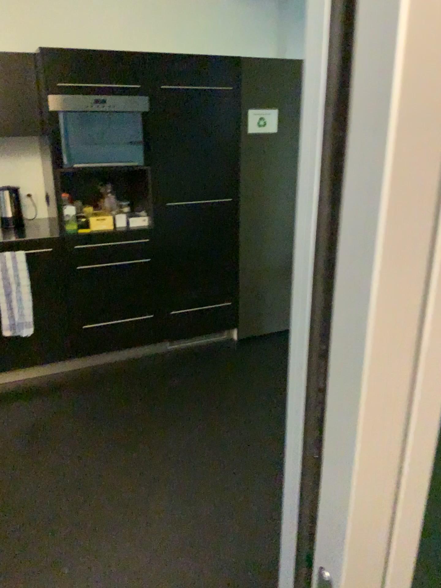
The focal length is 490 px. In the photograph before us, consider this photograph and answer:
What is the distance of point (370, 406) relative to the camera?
1.26 feet

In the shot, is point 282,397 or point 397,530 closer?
point 397,530

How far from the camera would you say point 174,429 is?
2.56 metres

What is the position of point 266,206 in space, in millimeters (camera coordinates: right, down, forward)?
(321, -553, 3352)

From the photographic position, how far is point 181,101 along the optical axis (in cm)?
290

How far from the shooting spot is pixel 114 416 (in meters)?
2.68

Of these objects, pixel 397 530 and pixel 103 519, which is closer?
pixel 397 530

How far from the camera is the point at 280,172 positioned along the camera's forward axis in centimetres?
332

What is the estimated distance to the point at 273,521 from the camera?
197 cm

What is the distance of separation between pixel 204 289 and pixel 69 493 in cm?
161

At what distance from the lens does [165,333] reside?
131 inches

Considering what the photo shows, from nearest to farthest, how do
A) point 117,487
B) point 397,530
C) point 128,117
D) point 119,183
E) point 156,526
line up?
point 397,530
point 156,526
point 117,487
point 128,117
point 119,183

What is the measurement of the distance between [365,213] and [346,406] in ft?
0.52

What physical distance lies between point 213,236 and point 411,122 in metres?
2.95

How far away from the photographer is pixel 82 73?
2.66 metres

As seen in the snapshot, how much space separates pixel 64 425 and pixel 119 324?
77 cm

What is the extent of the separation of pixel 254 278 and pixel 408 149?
3.16 metres

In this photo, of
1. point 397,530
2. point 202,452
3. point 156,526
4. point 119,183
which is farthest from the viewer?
point 119,183

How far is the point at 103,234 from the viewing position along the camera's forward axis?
2949 millimetres

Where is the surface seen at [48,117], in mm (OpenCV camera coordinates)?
(-949, -944, 2713)

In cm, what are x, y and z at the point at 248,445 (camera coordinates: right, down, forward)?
(14, 78, 242)

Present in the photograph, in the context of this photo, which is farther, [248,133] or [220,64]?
[248,133]

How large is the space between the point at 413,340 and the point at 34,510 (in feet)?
6.80
